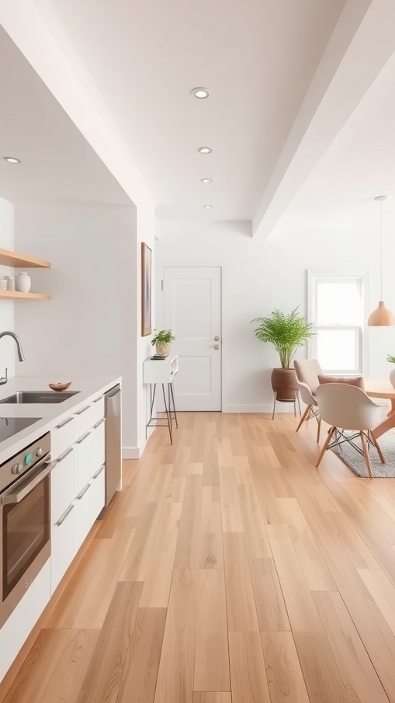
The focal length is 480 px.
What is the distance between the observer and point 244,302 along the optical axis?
6.83m

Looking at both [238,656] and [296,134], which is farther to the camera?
[296,134]

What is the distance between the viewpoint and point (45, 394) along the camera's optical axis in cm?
303

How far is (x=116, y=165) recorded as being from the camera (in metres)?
3.50

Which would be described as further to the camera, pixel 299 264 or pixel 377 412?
pixel 299 264

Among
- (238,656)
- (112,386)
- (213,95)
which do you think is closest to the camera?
(238,656)

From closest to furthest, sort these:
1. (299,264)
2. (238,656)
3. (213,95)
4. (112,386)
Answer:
(238,656)
(213,95)
(112,386)
(299,264)

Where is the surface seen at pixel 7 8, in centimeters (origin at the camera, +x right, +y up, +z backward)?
(-69, 125, -172)

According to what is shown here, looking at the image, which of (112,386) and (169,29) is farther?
(112,386)

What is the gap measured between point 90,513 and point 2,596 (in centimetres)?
120

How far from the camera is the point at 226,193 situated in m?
5.26

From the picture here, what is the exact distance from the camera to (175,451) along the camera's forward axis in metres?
4.84

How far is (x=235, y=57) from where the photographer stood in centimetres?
248

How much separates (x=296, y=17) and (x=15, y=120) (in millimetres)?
1478

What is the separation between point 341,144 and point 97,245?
89.2 inches

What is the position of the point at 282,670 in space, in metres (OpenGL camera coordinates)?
(0.32, -1.18, -1.81)

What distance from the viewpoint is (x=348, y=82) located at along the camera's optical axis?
7.46 ft

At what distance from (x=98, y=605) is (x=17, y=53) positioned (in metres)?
2.37

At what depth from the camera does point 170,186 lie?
4.97m

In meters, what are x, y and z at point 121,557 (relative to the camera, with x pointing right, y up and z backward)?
(-0.42, -1.14, -2.69)

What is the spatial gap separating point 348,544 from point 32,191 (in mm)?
3462

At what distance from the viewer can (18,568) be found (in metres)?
1.77

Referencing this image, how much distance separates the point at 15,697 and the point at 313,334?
228 inches
